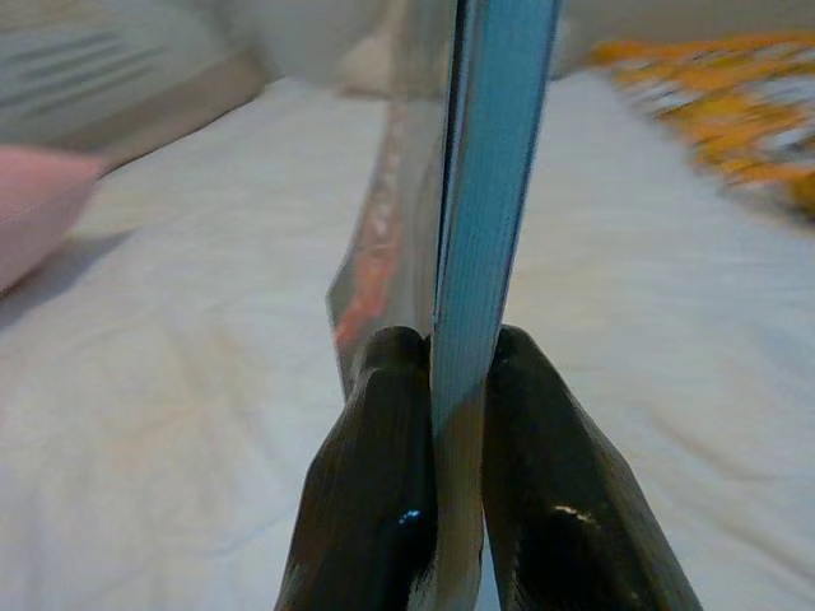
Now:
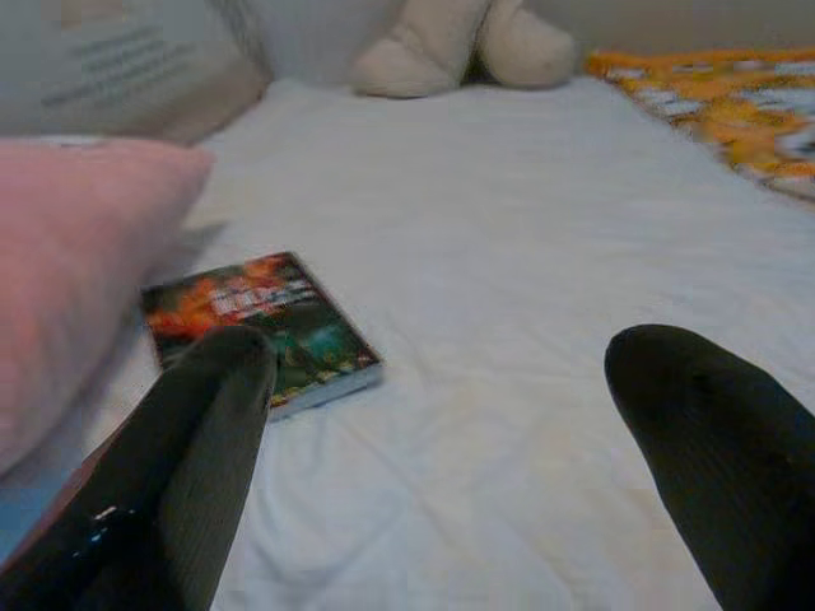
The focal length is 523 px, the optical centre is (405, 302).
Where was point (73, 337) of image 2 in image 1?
out of view
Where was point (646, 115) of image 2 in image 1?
[629, 111]
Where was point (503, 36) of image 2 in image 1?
hidden
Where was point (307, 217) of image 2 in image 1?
[220, 225]
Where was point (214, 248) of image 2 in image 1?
[112, 259]
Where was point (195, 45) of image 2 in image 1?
[165, 49]
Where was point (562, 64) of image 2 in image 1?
[554, 57]
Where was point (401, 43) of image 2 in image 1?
[383, 40]
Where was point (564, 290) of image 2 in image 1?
hidden
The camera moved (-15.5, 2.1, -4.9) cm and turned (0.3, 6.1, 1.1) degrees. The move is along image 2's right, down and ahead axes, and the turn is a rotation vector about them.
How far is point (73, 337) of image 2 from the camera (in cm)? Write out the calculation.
In image 1: out of view, so can't triangulate
Estimated depth ≈ 31.6 cm
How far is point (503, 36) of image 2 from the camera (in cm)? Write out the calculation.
In image 1: hidden, so can't triangulate
Estimated depth ≈ 105.8 cm
